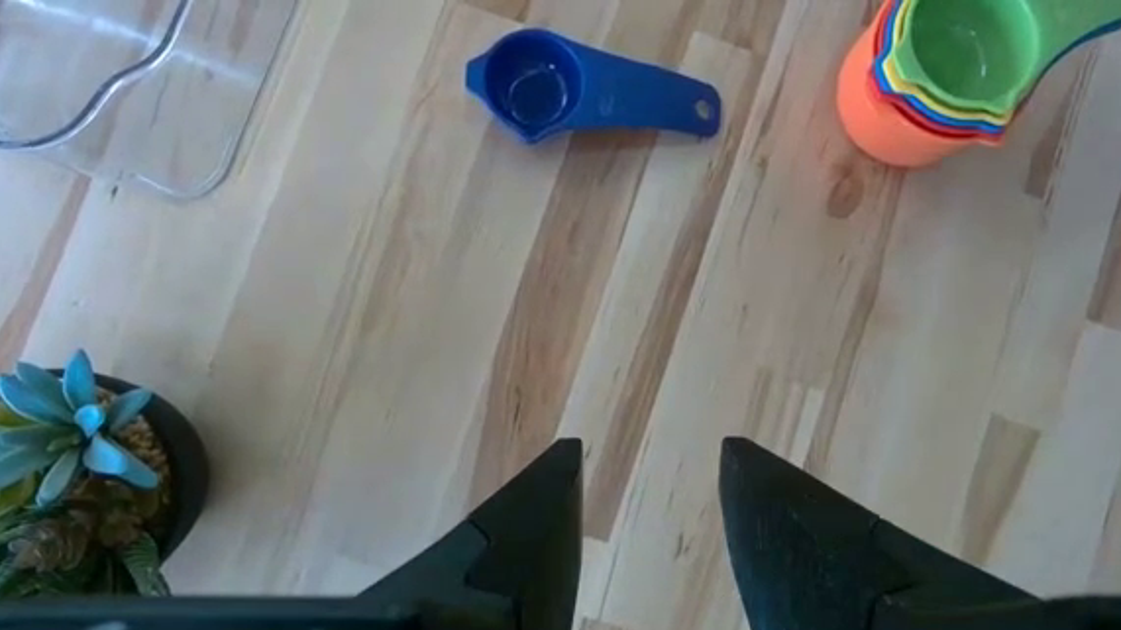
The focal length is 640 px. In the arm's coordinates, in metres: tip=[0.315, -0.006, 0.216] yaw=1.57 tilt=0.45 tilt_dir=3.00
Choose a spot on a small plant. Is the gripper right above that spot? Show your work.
Small plant: pixel (61, 483)
Going straight down, the gripper lands at: (594, 436)
Offset right in the image: about -0.194 m
Offset up in the image: about -0.014 m
Image right, in the arm's axes = (cos(yaw), sin(yaw)) = (cos(1.57), sin(1.57)) = (0.001, 1.000)
Image up, in the arm's axes = (-sin(yaw), cos(yaw)) = (-1.000, 0.001)
Move = offset right * image right + offset up * image up = -0.194 * (0.001, 1.000) + (-0.014) * (-1.000, 0.001) = (0.014, -0.194) m
New position = tip + move = (0.315, -0.006) + (0.014, -0.194) = (0.329, -0.200) m
Distance to move = sqrt(0.014^2 + (-0.194)^2) = 0.195 m
Lined up (within 0.02 m)? 0.195 >= 0.02, so no
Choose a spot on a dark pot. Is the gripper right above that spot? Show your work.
Dark pot: pixel (175, 432)
Going straight down, the gripper lands at: (594, 436)
Offset right in the image: about -0.187 m
Offset up in the image: about 0.003 m
Image right, in the arm's axes = (cos(yaw), sin(yaw)) = (cos(1.57), sin(1.57)) = (0.001, 1.000)
Image up, in the arm's axes = (-sin(yaw), cos(yaw)) = (-1.000, 0.001)
Move = offset right * image right + offset up * image up = -0.187 * (0.001, 1.000) + 0.003 * (-1.000, 0.001) = (-0.003, -0.187) m
New position = tip + move = (0.315, -0.006) + (-0.003, -0.187) = (0.312, -0.193) m
Distance to move = sqrt((-0.003)^2 + (-0.187)^2) = 0.187 m
Lined up (within 0.02 m)? 0.187 >= 0.02, so no
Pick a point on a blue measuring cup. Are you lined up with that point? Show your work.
Blue measuring cup: pixel (554, 87)
Going straight down, the gripper lands at: (594, 436)
Offset right in the image: about -0.021 m
Offset up in the image: about 0.184 m
Image right, in the arm's axes = (cos(yaw), sin(yaw)) = (cos(1.57), sin(1.57)) = (0.001, 1.000)
Image up, in the arm's axes = (-sin(yaw), cos(yaw)) = (-1.000, 0.001)
Move = offset right * image right + offset up * image up = -0.021 * (0.001, 1.000) + 0.184 * (-1.000, 0.001) = (-0.184, -0.021) m
New position = tip + move = (0.315, -0.006) + (-0.184, -0.021) = (0.131, -0.027) m
Distance to move = sqrt((-0.184)^2 + (-0.021)^2) = 0.185 m
Lined up (within 0.02 m)? 0.185 >= 0.02, so no
